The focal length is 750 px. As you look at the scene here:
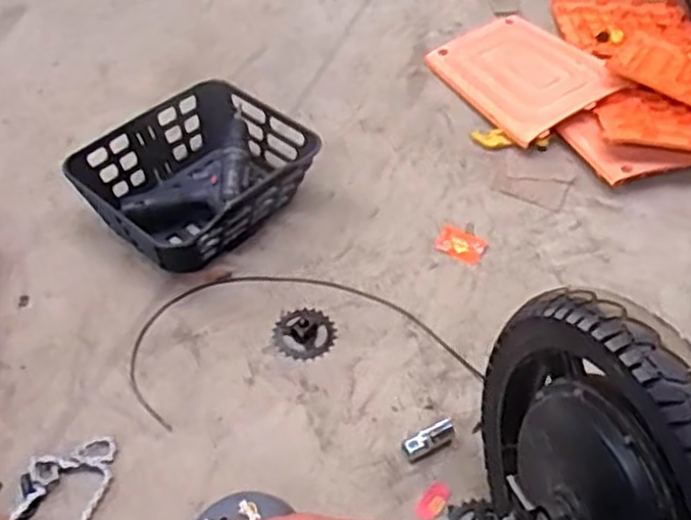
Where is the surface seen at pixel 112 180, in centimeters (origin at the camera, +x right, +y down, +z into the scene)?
(-36.5, -12.5, 117.2)

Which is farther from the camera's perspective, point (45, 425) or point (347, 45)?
point (347, 45)

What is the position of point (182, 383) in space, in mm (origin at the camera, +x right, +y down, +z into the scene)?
(-218, 165, 996)

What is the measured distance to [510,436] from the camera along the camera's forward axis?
31.68 inches

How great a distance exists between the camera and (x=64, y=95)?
1.41 meters

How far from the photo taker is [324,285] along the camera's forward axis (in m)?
1.11

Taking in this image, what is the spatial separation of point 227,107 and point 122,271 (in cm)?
33.3

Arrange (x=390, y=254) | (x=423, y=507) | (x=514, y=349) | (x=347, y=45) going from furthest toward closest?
(x=347, y=45)
(x=390, y=254)
(x=423, y=507)
(x=514, y=349)

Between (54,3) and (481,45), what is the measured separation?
0.94m

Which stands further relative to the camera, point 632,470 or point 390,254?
point 390,254

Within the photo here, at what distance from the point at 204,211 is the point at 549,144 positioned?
611mm

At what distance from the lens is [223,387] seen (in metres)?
0.99

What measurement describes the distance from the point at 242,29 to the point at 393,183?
548mm

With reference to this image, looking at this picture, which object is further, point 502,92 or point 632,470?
point 502,92

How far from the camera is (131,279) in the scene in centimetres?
111.1

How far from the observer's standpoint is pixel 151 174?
4.010 feet

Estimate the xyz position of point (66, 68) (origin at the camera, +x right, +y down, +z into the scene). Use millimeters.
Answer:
(-550, -376, 1474)

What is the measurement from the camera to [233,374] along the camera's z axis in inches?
39.50

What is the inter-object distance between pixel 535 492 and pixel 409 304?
0.44 meters

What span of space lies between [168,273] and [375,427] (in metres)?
0.39

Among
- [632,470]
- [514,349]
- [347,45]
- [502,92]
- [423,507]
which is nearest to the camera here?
[632,470]

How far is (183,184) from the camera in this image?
120.3cm

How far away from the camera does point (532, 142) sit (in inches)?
51.93
